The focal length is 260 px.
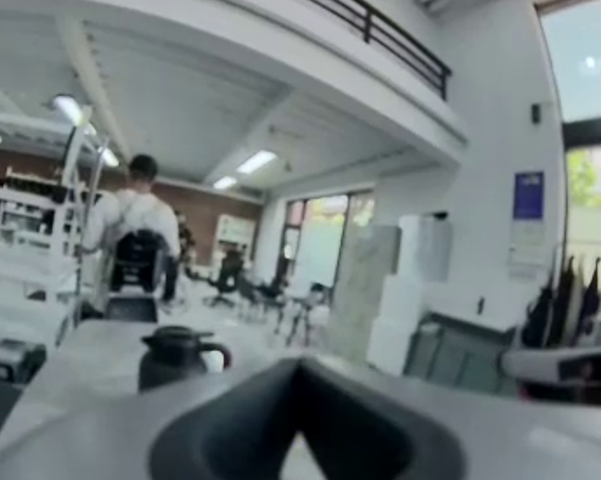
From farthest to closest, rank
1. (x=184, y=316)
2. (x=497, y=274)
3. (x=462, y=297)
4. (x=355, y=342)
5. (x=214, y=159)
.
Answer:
(x=214, y=159) → (x=184, y=316) → (x=355, y=342) → (x=462, y=297) → (x=497, y=274)

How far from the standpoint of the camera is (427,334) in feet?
7.340

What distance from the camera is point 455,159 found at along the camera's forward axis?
254.3 centimetres

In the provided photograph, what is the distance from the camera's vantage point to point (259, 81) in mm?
2207

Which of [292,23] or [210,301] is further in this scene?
[210,301]

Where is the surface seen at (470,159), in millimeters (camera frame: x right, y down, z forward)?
(1875, -872, 2535)

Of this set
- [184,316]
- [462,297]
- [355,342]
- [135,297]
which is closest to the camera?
[135,297]

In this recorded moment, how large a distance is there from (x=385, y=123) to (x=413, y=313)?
5.812 ft

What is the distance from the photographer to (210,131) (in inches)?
138.61

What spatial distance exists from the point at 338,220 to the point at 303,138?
1.905m

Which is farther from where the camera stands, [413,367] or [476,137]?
[476,137]

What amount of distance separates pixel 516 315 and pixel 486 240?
0.767 metres

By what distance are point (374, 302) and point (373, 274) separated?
1.055 ft

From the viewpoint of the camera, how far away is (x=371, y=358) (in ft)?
8.822

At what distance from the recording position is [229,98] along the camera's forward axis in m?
2.573

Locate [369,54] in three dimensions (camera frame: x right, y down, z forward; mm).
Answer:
(548, -1444, 1759)

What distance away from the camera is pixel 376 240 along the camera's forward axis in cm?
303.4

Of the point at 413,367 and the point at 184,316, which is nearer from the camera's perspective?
the point at 413,367

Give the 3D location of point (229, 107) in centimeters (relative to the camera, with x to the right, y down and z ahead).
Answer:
(-81.0, -153.1, 275.5)

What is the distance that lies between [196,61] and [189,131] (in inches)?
69.58

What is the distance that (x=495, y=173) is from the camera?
89.76 inches

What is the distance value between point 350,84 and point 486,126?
5.736 feet

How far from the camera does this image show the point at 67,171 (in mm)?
1095
